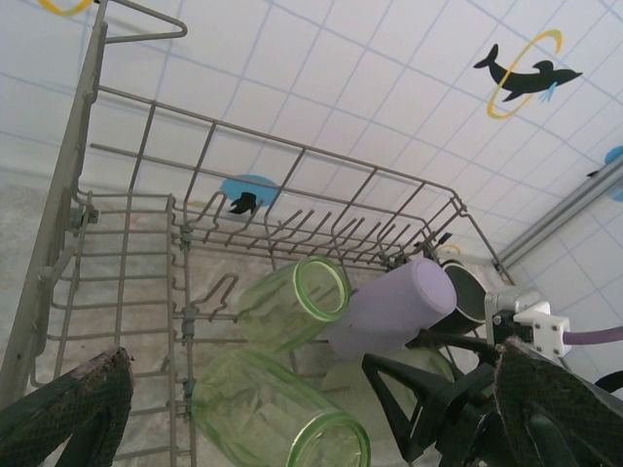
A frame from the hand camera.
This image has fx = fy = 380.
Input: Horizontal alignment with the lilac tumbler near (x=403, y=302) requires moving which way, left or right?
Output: Confirmed: right.
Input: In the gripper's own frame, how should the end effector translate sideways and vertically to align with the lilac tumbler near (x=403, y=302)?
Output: It's 3.4 inches right and 5.8 inches down.
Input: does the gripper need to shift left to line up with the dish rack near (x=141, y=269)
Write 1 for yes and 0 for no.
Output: 1
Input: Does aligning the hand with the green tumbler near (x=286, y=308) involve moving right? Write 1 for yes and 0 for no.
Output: 0
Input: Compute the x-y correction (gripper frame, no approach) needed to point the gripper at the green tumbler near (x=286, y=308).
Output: Shift 0.9 inches left and 5.6 inches down.
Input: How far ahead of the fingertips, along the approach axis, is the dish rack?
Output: That'd be 11.4 inches.
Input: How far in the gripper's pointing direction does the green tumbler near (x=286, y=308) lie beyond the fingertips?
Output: The green tumbler near (x=286, y=308) is 8.0 inches ahead.
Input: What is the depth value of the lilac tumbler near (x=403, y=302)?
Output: Roughly 14.2 inches from the viewpoint.
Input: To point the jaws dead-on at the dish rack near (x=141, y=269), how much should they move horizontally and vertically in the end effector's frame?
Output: Move 7.5 inches left and 6.2 inches down.
